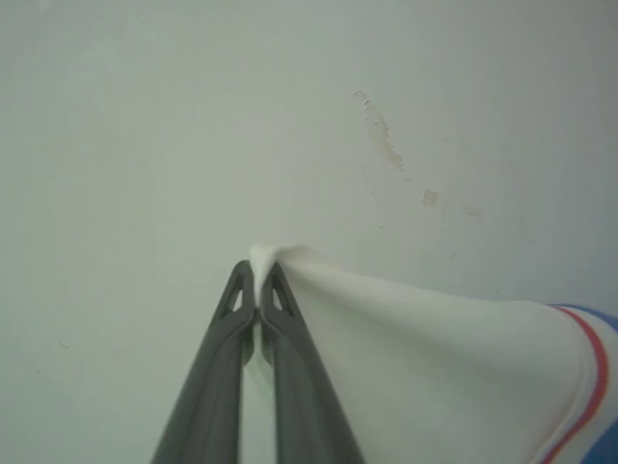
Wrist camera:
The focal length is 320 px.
### Please give distance of point [305, 99] from point [133, 52]. I need it in m.
roughly 0.203 meters

### Find the real distance, not the image one, between point [478, 69] and point [306, 113]. I need it in m.
roughly 0.202 meters

### Where along the depth axis is point [305, 99], counting from the camera (m)?
roughly 0.329 meters

### Tell me the distance from the viewpoint to point [351, 109]. I need it in m.
roughly 0.336 meters

### Range to point [478, 69] (m)?
roughly 0.367 meters

